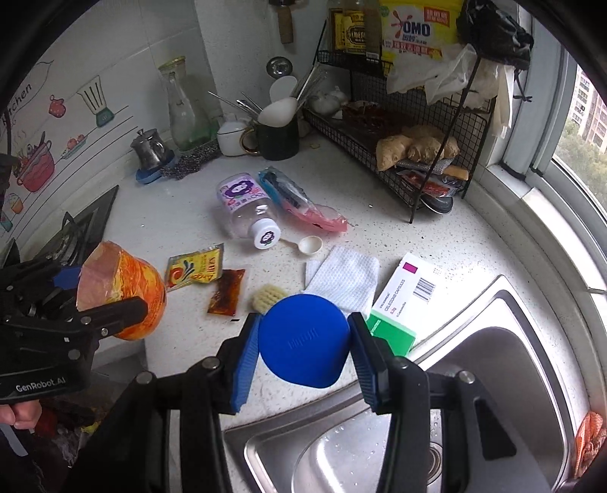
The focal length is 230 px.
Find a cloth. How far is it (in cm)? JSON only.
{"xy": [346, 278], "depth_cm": 27.3}
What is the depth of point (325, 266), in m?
0.29
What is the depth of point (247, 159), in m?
0.46
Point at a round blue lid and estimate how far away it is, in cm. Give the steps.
Pixel: (304, 332)
Edge pixels: (258, 329), (349, 349)
Size in the image = √((349 − 258)² + (349 − 329)²) = 93 px
Real size ≈ 4.3 cm
Distance from the camera = focal length × real size / size in the image = 230 × 4.3 / 93 = 10.6 cm
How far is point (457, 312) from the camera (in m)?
0.24
